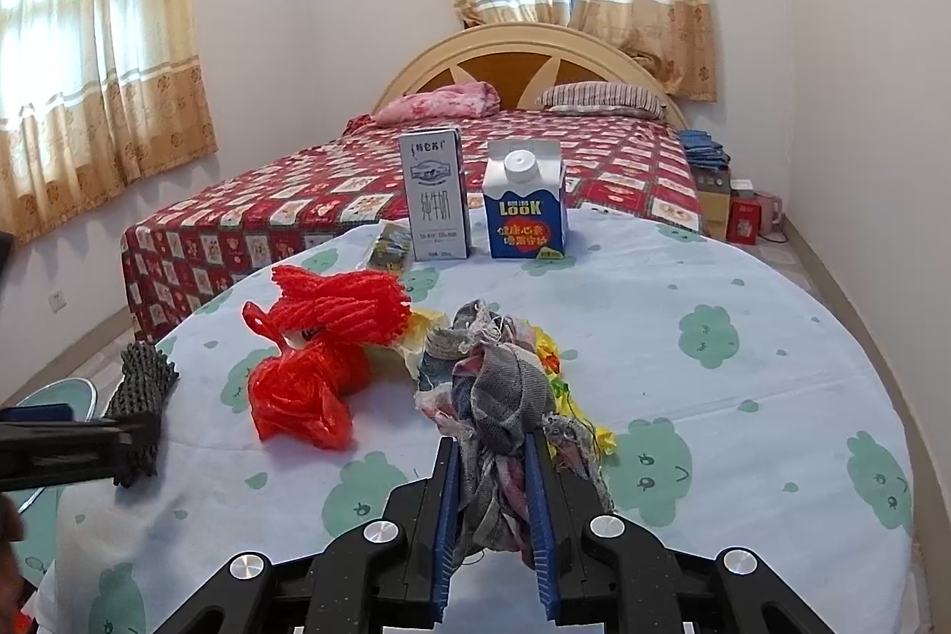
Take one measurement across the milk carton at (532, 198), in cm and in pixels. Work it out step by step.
True size ≈ 7.5 cm
Edge pixels: (484, 201), (565, 197)
Size in the image = √((565 - 484)² + (201 - 197)²) = 81 px
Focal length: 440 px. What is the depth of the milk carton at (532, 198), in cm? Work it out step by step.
Depth = focal length × true size / size in the image = 440 × 7.5 / 81 = 40.7 cm
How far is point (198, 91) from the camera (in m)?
1.825
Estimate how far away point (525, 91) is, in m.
2.266
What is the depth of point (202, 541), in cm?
16.9
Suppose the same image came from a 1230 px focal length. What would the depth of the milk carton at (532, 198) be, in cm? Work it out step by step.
Depth = focal length × true size / size in the image = 1230 × 7.5 / 81 = 113.9 cm
